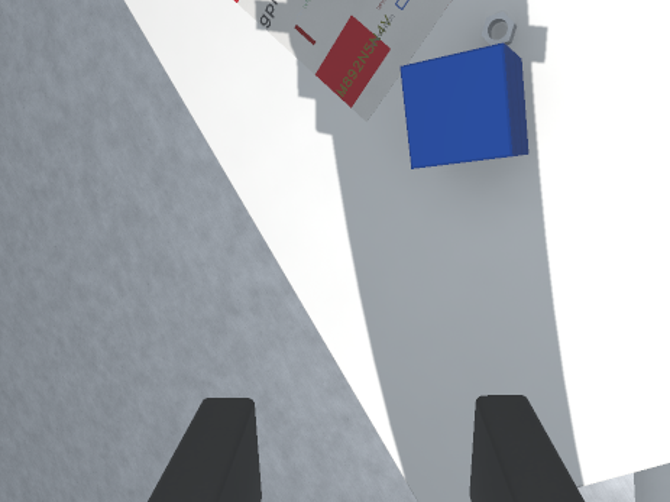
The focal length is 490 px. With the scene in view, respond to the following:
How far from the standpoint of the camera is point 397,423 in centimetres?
28.5

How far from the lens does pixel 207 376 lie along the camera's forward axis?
5.093ft

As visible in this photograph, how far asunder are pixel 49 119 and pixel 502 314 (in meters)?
1.828

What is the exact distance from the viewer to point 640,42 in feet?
0.625

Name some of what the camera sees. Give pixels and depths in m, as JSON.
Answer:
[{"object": "nut", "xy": [492, 23], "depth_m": 0.214}, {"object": "block", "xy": [465, 107], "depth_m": 0.190}]

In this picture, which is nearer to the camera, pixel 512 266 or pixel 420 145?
pixel 420 145

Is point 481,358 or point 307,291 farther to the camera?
point 307,291

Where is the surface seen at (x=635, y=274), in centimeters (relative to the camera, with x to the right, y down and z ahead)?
(13.3, 1.0, 20.7)

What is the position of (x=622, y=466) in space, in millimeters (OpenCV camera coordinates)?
(138, 103, 226)

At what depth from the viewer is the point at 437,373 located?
0.266 m

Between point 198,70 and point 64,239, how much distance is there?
1700 millimetres

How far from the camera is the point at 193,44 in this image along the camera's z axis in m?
0.306

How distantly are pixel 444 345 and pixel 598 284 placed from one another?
0.083m

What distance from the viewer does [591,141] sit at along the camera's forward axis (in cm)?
20.6

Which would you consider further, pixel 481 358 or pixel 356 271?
pixel 356 271

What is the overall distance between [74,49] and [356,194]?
1630 mm

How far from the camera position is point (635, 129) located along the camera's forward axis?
19.7 cm

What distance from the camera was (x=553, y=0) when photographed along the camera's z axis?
0.203 m
